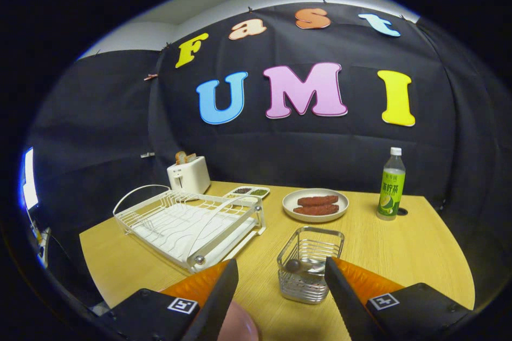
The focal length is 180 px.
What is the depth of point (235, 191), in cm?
68.8
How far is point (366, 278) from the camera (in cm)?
9.8
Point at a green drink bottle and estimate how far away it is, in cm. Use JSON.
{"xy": [394, 168], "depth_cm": 37.4}
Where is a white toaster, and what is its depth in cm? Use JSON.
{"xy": [189, 178], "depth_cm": 60.9}
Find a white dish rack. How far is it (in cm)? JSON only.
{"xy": [192, 224], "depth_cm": 44.9}
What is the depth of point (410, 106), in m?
0.513
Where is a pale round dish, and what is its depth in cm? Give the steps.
Pixel: (314, 192)
Opposite edges: (283, 205), (348, 205)
Span in the image = 348 - 283 = 65 px
True span: about 19.7 cm
Depth = focal length * true span / span in the image = 180 * 19.7 / 65 = 54.6 cm
